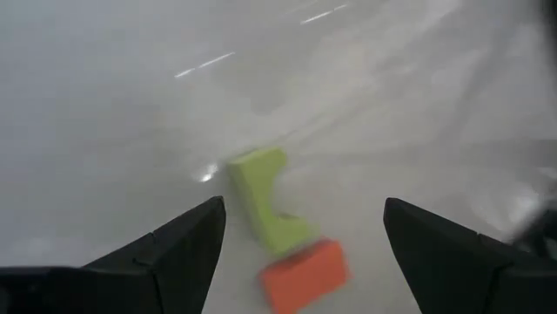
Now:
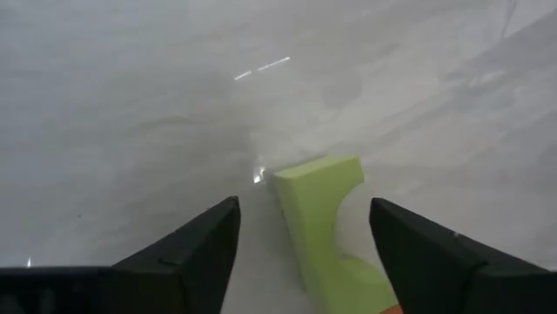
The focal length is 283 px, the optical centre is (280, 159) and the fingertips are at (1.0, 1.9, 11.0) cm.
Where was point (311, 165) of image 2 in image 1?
[252, 155]
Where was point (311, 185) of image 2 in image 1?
[254, 168]
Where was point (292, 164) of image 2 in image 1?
[239, 155]
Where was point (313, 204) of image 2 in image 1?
[258, 181]
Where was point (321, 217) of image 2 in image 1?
[264, 191]
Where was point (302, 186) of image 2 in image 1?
[248, 169]
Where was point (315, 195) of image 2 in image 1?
[256, 173]
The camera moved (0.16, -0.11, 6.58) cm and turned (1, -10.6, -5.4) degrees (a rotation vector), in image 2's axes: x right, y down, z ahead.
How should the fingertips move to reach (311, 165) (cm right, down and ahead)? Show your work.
In image 1: (252, 155)
Lens distortion: small
Corrected for the turn = (252, 155) rotated by (-1, 10.6, 5.4) degrees = (305, 160)
Parallax in x = 305 - 311 = -6 px, too small to triangulate
Depth ≈ 11.7 cm
Right of the camera = (x - centre x) × depth / focal length = (311 - 280) × 11.7 / 283 = 1.3 cm
Down from the camera = (y - centre y) × depth / focal length = (165 - 159) × 11.7 / 283 = 0.2 cm
Offset = (right, down, depth) - fingertips = (1.3, 0.2, 11.7) - (1.0, 1.9, 11.0) = (0.3, -1.7, 0.7) cm
If I closed now, would that point be between the fingertips? maybe
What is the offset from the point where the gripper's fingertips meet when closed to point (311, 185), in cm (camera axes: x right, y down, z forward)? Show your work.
In image 1: (254, 168)
Lens distortion: small
Corrected for the turn = (254, 168) rotated by (-1, 10.6, 5.4) degrees = (305, 173)
Parallax in y = 173 - 185 = -12 px
Pixels from centre = 173 - 159 = 14 px
Depth = (focal length × move down - pixels from centre × move ahead) / parallax = (283 × (-0.11) - 14 × 6.58) / (-12) = (-31.13 - 92.12) / (-12) = -123.25 / (-12) = 10.3 cm
Right of the camera = (x - centre x) × depth / focal length = (311 - 280) × 10.3 / 283 = 1.1 cm
Down from the camera = (y - centre y) × depth / focal length = (185 - 159) × 10.3 / 283 = 0.9 cm
Offset = (right, down, depth) - fingertips = (1.1, 0.9, 10.3) - (1.0, 1.9, 11.0) = (0.1, -1.0, -0.7) cm
If I closed now, would that point be between the fingertips? maybe
